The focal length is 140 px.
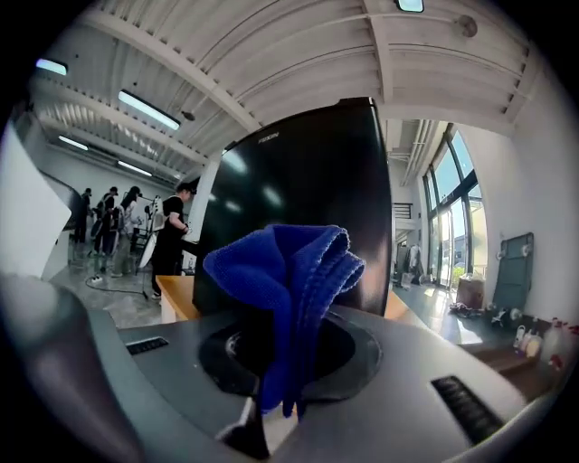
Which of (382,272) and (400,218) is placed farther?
(400,218)

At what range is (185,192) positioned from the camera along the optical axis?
1.50 m

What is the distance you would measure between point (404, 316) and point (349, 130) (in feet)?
2.18

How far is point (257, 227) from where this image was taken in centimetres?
21.5

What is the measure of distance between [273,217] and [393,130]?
6021mm

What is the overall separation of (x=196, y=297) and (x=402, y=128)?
6.27m

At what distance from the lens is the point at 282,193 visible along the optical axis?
0.20 metres

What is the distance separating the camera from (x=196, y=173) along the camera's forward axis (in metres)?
3.21

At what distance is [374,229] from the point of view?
5.36 inches

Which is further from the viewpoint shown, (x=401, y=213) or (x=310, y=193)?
(x=401, y=213)

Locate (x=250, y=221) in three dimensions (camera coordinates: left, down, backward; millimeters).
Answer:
(73, -22, -228)

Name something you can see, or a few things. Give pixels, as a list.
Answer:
- cloth (285, 271)

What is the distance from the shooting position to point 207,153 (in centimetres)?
266.0

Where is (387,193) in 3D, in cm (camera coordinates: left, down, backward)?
(-10.8, -4.6, -13.4)

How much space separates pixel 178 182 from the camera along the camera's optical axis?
3.75 m

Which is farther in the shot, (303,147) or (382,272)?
(303,147)

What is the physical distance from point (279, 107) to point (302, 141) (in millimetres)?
2170

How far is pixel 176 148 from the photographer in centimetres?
220.7
